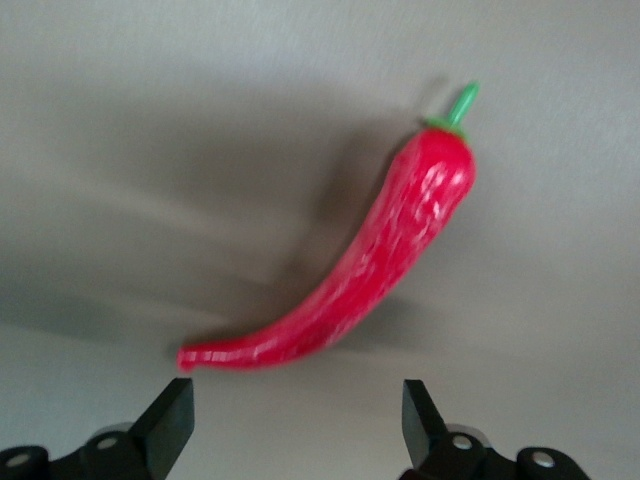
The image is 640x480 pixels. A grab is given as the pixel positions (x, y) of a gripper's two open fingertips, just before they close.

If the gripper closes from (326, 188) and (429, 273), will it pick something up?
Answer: Yes

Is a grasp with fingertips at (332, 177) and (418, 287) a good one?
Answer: Yes

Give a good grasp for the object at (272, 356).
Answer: [[303, 262], [370, 318]]

